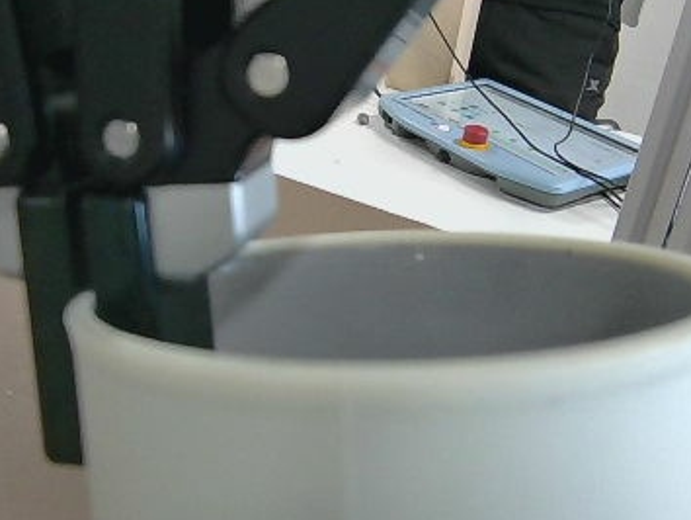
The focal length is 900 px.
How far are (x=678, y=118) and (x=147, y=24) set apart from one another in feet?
1.589

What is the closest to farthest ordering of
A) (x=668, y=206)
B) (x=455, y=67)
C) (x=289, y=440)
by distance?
(x=289, y=440), (x=668, y=206), (x=455, y=67)

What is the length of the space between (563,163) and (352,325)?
89.6 centimetres

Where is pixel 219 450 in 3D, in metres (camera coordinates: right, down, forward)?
(-0.014, 0.020, 0.098)

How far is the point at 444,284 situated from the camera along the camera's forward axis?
168mm

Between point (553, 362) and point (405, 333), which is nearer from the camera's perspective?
point (553, 362)

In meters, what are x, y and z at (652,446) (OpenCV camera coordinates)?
(0.033, 0.020, 0.101)

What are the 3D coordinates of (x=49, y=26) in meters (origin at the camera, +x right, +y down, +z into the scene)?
(-0.038, -0.030, 0.111)

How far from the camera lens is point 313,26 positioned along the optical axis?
0.101 m

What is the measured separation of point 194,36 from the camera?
0.110 meters

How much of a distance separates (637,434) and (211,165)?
5.8 centimetres

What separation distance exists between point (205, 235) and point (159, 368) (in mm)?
23

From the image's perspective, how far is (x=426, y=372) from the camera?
0.092 metres

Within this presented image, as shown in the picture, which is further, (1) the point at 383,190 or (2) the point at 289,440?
(1) the point at 383,190

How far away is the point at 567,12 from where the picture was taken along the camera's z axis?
1496mm

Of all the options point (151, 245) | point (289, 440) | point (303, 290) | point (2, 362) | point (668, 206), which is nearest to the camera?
point (289, 440)

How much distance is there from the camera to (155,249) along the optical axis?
0.119 meters

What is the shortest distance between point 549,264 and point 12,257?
0.088 m

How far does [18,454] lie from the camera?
0.403 meters

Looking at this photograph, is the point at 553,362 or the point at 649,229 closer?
the point at 553,362

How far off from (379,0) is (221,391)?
1.80 inches

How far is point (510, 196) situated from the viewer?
39.40 inches

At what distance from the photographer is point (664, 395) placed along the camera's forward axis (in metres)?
0.101
